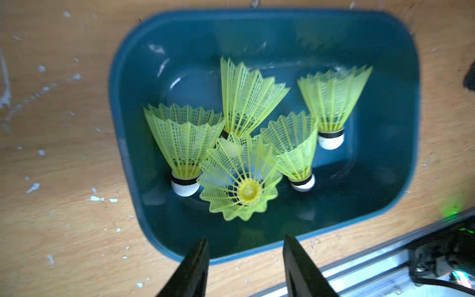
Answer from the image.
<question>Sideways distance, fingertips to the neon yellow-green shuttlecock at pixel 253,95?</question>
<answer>Right by 0.011 metres.</answer>
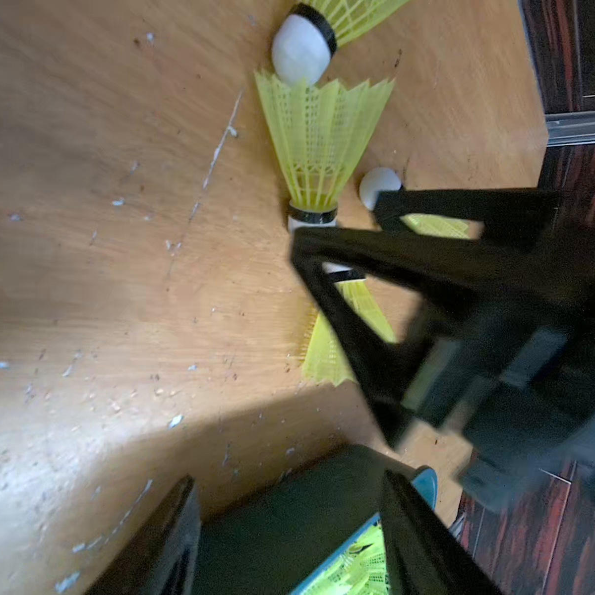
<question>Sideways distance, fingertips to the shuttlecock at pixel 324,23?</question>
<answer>Right by 0.019 metres.</answer>
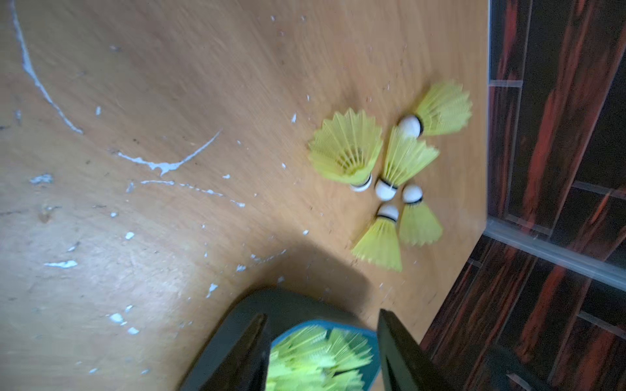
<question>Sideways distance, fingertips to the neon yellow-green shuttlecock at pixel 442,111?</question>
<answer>Right by 0.150 metres.</answer>
